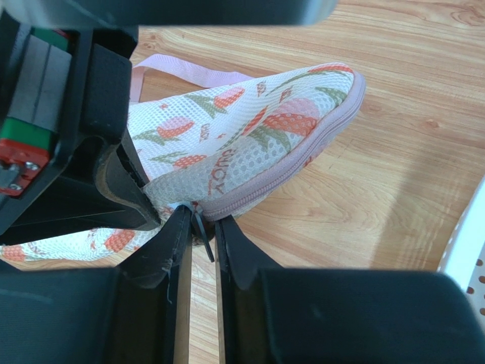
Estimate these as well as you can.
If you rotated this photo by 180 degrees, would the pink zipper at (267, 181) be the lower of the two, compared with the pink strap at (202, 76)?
No

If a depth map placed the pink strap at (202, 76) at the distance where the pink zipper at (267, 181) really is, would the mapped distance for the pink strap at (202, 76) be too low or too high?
Too low

